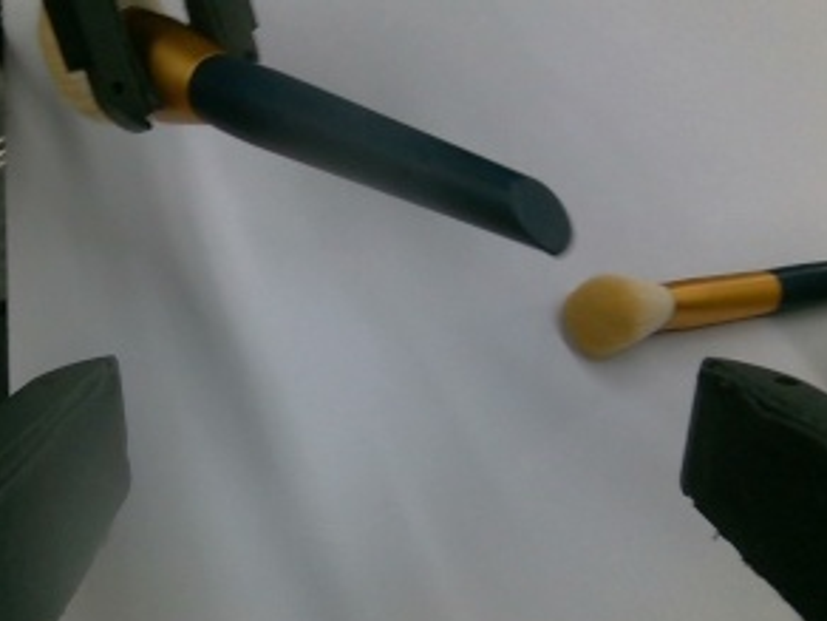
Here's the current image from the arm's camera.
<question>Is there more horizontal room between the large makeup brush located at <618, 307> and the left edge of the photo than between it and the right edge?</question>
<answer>yes</answer>
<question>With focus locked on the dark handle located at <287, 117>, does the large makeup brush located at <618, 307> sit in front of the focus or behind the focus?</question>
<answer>behind the focus</answer>
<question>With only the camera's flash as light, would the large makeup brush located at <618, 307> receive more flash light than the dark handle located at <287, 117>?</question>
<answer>no</answer>
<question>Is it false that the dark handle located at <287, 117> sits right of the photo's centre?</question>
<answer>yes</answer>
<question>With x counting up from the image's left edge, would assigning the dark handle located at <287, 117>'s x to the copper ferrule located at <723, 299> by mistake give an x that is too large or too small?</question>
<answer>too small</answer>
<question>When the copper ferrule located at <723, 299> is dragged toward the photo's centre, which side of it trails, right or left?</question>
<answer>right</answer>
